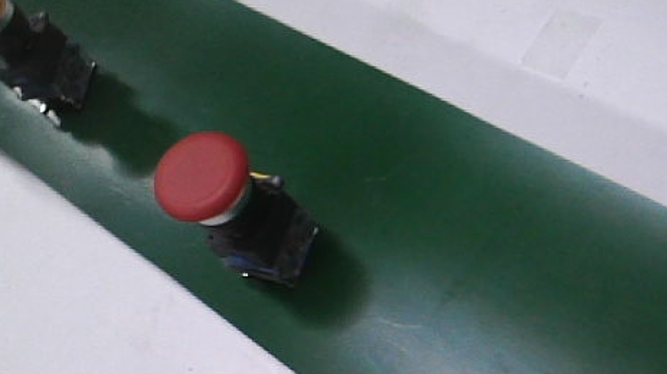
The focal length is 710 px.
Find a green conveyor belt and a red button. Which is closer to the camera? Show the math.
Green conveyor belt: pixel (491, 294), depth ≈ 30.3 cm
Red button: pixel (203, 174), depth ≈ 26.0 cm
Compare the depths: 26.0 < 30.3
Closer: red button
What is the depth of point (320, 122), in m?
0.360
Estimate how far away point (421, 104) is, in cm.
34.9
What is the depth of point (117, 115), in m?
0.396
